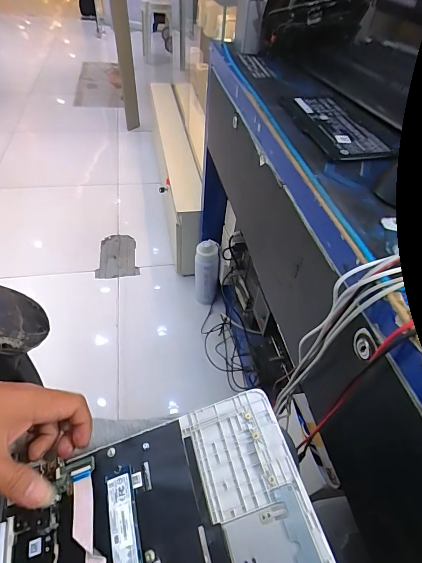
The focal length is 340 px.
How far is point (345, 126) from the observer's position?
17.99 inches

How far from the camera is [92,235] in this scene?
2.08m

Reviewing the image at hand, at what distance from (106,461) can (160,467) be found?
0.05 m

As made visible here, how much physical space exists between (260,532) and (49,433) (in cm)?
20.7

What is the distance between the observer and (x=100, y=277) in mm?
1335

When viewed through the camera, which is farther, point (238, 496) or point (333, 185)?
point (333, 185)

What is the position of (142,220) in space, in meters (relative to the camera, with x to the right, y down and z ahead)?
(-0.426, -0.377, 2.102)

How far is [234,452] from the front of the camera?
27.0cm

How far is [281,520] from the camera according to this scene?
0.24 meters

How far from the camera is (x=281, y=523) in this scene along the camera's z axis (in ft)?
0.77

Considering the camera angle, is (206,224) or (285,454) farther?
(206,224)

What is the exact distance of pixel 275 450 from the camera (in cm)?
26.4

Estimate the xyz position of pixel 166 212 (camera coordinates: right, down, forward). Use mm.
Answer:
(-267, -419, 2051)

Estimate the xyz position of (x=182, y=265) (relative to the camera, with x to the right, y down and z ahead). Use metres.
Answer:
(-0.111, -0.061, 1.332)

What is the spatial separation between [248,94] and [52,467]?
1.891 ft

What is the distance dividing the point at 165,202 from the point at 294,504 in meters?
1.90

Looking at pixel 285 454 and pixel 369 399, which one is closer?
pixel 285 454

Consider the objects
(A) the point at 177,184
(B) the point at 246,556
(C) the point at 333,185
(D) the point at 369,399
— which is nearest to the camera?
(B) the point at 246,556

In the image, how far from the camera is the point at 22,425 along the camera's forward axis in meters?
0.27

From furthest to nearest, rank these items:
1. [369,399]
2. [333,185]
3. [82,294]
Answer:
[82,294] > [333,185] > [369,399]

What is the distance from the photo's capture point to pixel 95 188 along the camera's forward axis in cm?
186.6

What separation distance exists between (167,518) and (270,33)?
30.03 inches

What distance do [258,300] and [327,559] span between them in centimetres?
69.0
